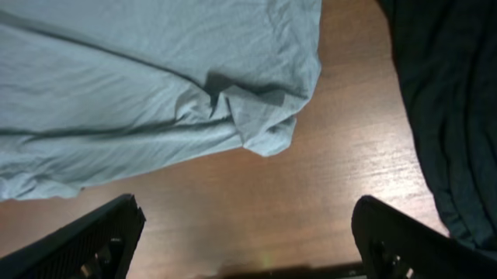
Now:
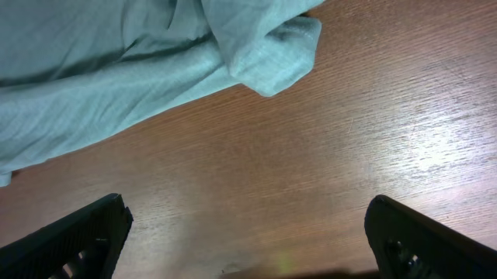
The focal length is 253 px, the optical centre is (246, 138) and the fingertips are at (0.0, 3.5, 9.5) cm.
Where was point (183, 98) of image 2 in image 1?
[210, 150]
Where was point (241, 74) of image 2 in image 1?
[250, 146]
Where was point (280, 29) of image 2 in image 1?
[273, 126]
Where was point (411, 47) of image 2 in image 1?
[347, 134]
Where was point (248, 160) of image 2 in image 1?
[247, 190]
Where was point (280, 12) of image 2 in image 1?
[273, 121]
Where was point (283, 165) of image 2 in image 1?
[270, 195]
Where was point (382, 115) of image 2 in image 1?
[331, 169]
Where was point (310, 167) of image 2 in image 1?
[287, 197]
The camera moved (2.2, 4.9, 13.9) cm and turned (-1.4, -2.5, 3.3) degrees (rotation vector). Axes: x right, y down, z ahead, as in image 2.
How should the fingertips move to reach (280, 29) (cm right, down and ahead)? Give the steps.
Same point in image 1: (273, 126)
Lens distortion: small
Without the rotation = (273, 126) rotated by (1.4, 2.5, -3.3) degrees = (283, 118)
Disparity in y = 118 − 29 = 89 px
Pixels from centre = 118 − 138 = -20 px
Depth = (focal length × move down − pixels from centre × move ahead) ÷ disparity = (253 × 4.9 − (-20) × 13.9) ÷ 89 = (1239.7 − (-278)) ÷ 89 = 1517.7 ÷ 89 = 17.1 cm
Right of the camera ≈ 2.4 cm
Down from the camera ≈ -7.5 cm
From the fingertips = (right, down, depth) − fingertips = (2.4, -7.5, 17.1) − (0.0, 3.5, 9.5) = (2.4, -11.0, 7.6) cm
Between the fingers? no
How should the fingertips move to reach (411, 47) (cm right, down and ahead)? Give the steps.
Same point in image 1: (347, 134)
Lens distortion: small
Without the rotation = (347, 134) rotated by (1.4, 2.5, -3.3) degrees = (360, 121)
Disparity in y = 121 − 47 = 74 px
Pixels from centre = 121 − 138 = -17 px
Depth = (focal length × move down − pixels from centre × move ahead) ÷ disparity = (253 × 4.9 − (-17) × 13.9) ÷ 74 = (1239.7 − (-236.3)) ÷ 74 = 1476 ÷ 74 = 19.9 cm
Right of the camera ≈ 13.2 cm
Down from the camera ≈ -7.3 cm
From the fingertips = (right, down, depth) − fingertips = (13.2, -7.3, 19.9) − (0.0, 3.5, 9.5) = (13.2, -10.8, 10.4) cm
Between the fingers? no
